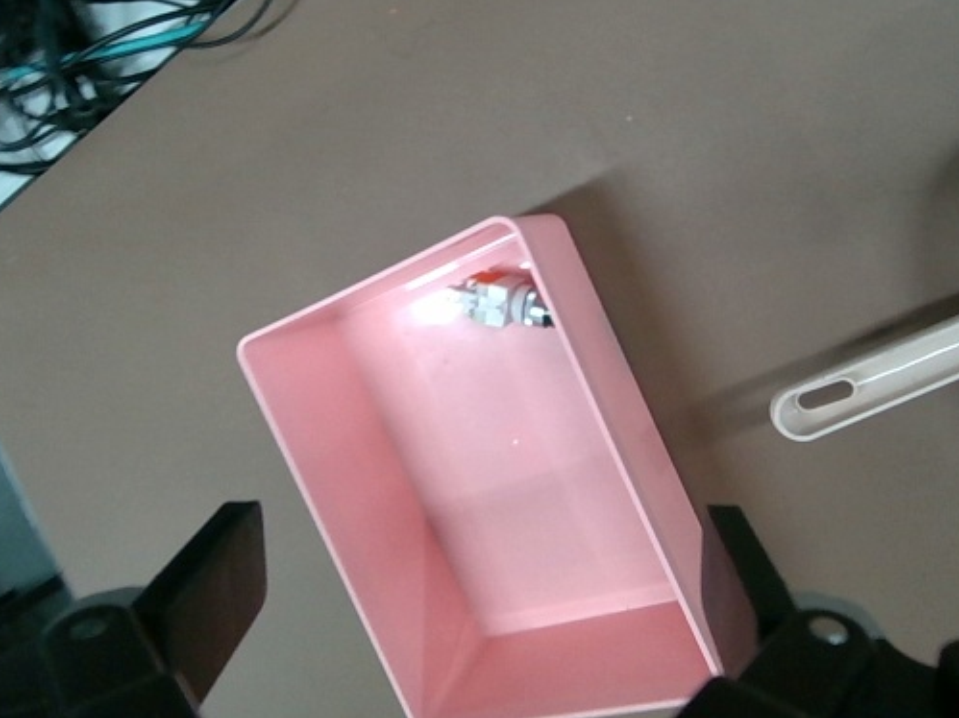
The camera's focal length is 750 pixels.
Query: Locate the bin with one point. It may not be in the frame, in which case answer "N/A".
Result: (343, 471)
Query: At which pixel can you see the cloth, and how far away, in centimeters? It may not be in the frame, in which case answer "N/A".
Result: N/A
